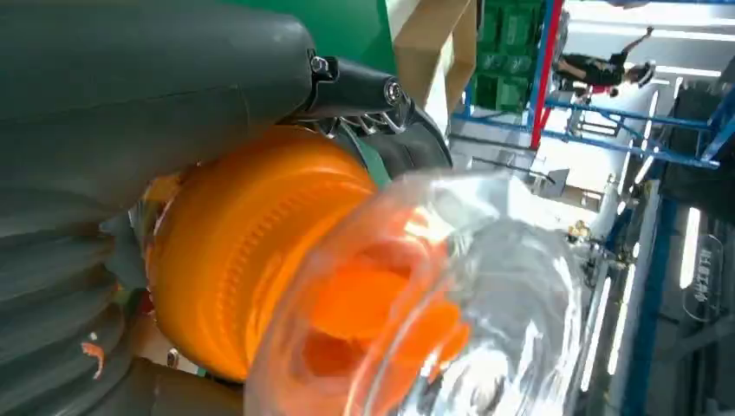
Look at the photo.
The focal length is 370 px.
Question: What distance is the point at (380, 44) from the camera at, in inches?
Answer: ~30.1 inches

